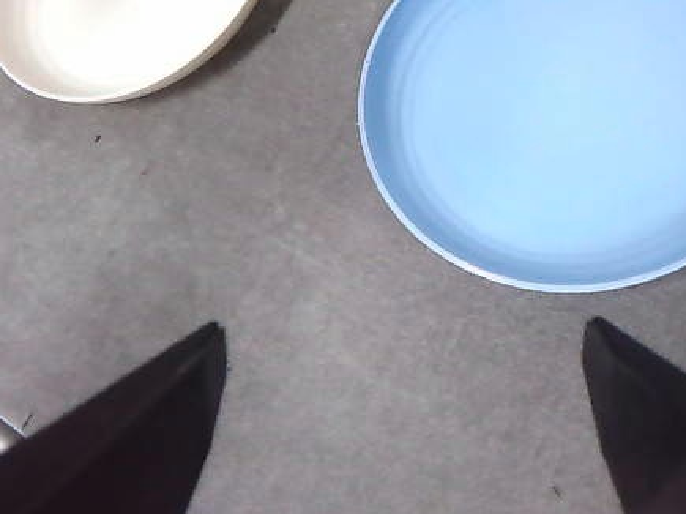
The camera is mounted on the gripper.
> How far is the blue plate at (584,93) laterally from where the fingertips are?
A. 8.7 cm to the right
B. 8.7 cm to the left
A
> how far is the blue plate at (584,93) in front of gripper along the direction its pointing
A. 57.6 cm
B. 90.7 cm
C. 36.5 cm
D. 23.2 cm
D
